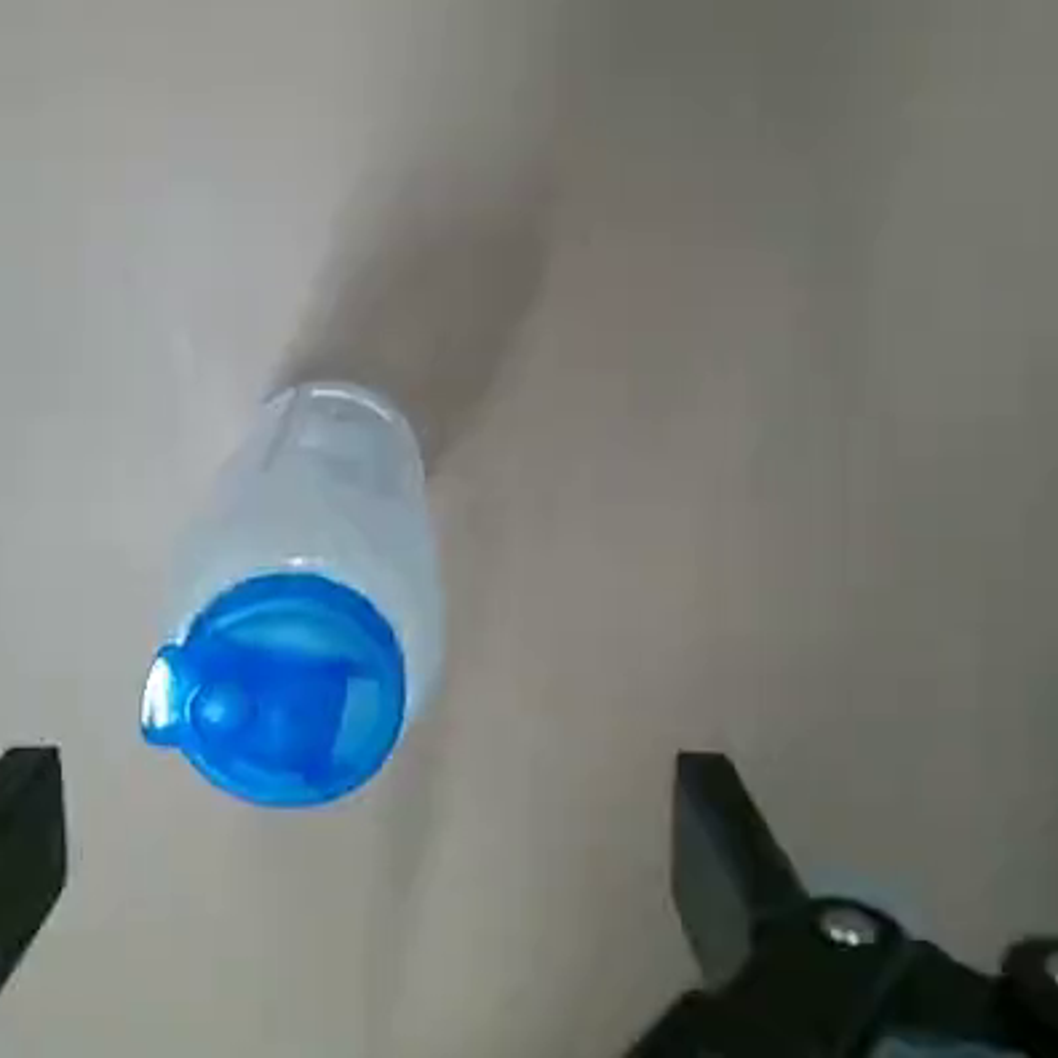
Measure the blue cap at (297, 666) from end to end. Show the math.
Physical size ≈ 6.1 cm
Opposite edges: (220, 787), (347, 589)
Size in pixels = √((347 − 220)² + (787 − 589)²) = 235 px
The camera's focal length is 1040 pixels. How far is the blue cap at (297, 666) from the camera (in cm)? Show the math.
Distance = focal length × physical size ÷ size in pixels = 1040 × 6.1 ÷ 235 = 27.0 cm
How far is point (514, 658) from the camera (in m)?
0.522
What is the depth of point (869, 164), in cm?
48.6
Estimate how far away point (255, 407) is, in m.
0.487
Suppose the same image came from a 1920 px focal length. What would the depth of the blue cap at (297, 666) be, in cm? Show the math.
Distance = focal length × physical size ÷ size in pixels = 1920 × 6.1 ÷ 235 = 49.8 cm
